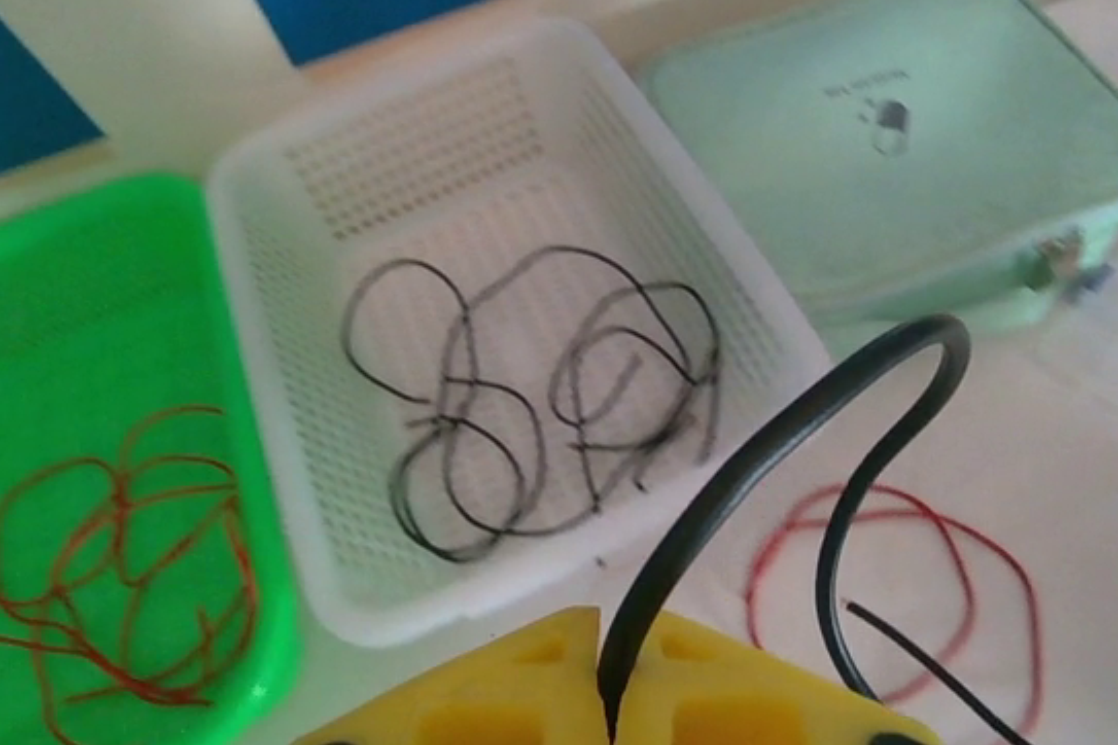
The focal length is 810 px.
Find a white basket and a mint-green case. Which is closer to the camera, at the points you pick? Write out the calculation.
White basket: at (499, 153), depth: about 58.3 cm
Mint-green case: at (919, 149), depth: about 46.2 cm
Depths: 46.2 < 58.3
Closer to the camera: mint-green case
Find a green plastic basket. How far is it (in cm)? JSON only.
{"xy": [87, 324], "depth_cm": 57.5}
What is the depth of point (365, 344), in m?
0.541
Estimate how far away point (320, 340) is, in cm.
50.4
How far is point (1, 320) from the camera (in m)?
0.550
